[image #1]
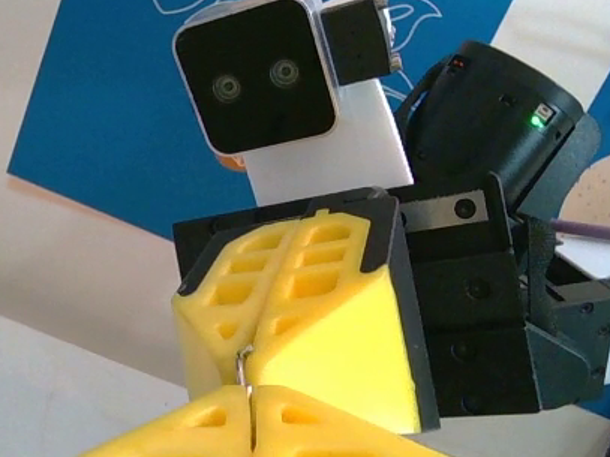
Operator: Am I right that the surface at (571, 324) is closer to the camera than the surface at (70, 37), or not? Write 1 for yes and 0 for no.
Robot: 1
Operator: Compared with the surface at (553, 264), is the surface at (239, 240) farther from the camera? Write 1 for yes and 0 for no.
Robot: 0
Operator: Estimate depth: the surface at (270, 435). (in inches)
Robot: 3.0 inches.
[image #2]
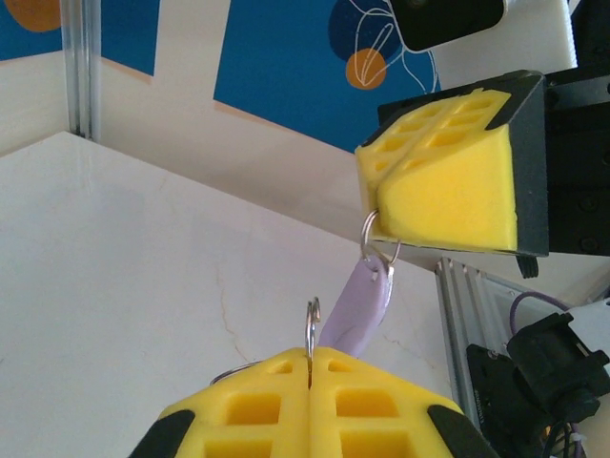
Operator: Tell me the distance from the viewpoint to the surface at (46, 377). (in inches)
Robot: 13.3 inches, roughly.
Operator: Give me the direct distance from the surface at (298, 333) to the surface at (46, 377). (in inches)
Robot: That's roughly 10.3 inches.
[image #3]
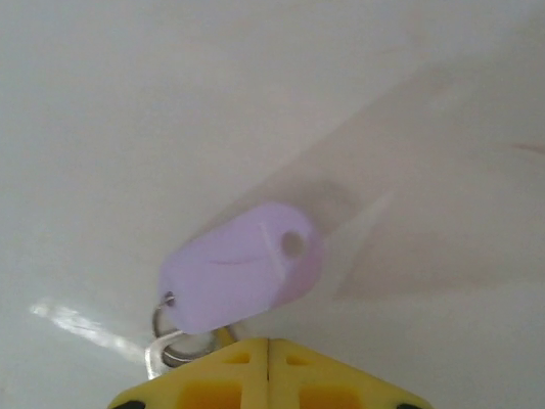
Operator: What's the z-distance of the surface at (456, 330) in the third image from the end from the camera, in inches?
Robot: Looks like 6.8 inches.
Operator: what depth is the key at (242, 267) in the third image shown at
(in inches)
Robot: Its depth is about 4.0 inches.
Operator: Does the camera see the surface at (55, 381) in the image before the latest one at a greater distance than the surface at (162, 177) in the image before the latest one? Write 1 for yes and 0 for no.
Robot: 0
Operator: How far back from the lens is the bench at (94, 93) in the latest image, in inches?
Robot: It's about 4.4 inches away.
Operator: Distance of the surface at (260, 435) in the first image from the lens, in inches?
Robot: Estimated at 3.0 inches.
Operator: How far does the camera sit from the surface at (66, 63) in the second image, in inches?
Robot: Approximately 24.8 inches.
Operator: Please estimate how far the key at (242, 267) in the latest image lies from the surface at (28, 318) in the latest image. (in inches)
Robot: Somewhere around 2.5 inches.
